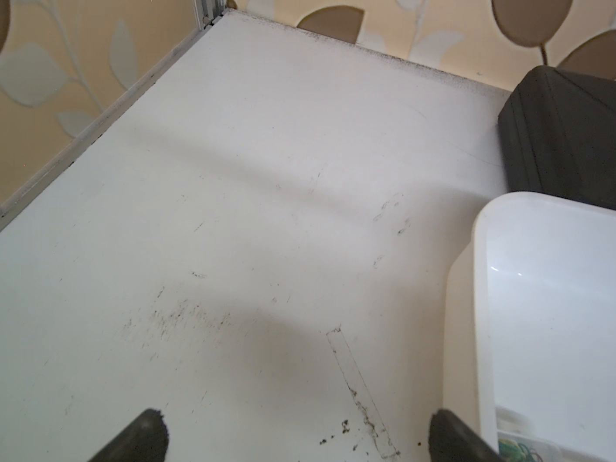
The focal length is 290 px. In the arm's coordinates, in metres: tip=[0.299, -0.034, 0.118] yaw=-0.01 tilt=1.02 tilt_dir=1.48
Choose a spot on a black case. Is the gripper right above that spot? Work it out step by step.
Black case: pixel (609, 144)
Spot straight below the gripper: (279, 437)
Error right in the image: about 0.270 m
Error up in the image: about 0.200 m
Image right, in the arm's axes = (cos(yaw), sin(yaw)) = (cos(-0.01), sin(-0.01)) = (1.000, -0.010)
Image up, in the arm's axes = (-sin(yaw), cos(yaw)) = (0.010, 1.000)
Move = error right * image right + error up * image up = 0.270 * (1.000, -0.010) + 0.200 * (0.010, 1.000) = (0.272, 0.197) m
New position = tip + move = (0.299, -0.034) + (0.272, 0.197) = (0.571, 0.163) m
Distance to move = sqrt(0.272^2 + 0.197^2) = 0.336 m
Lined up (within 0.02 m)? 0.336 >= 0.02, so no
